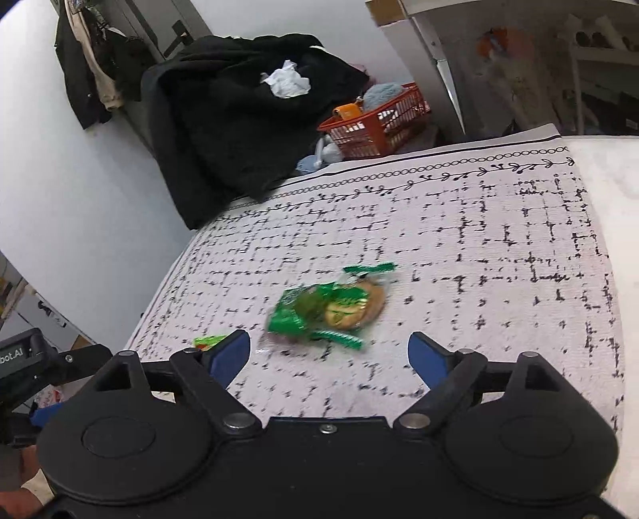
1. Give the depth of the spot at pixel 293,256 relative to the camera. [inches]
14.1 in from the camera.
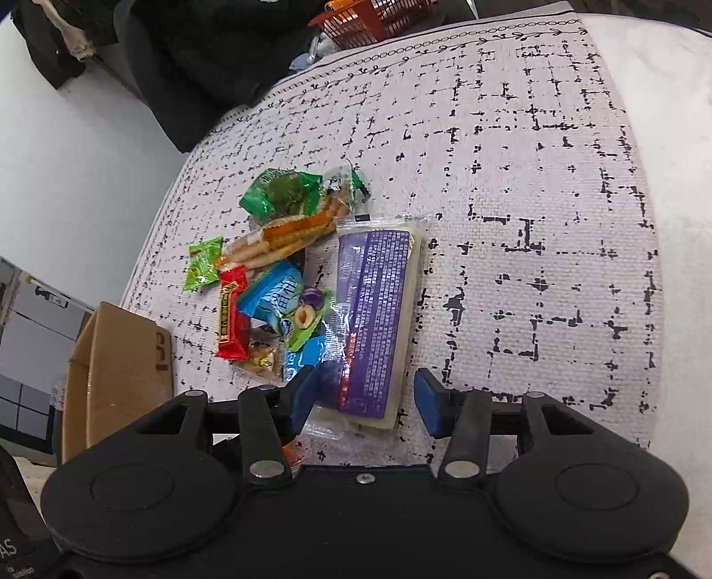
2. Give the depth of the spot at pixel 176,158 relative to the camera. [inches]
51.1 in from the camera.
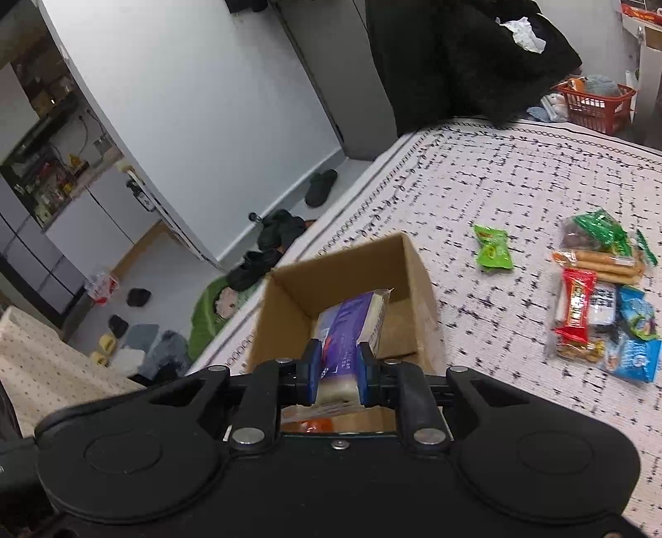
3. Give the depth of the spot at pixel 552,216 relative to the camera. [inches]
12.1 in from the camera.
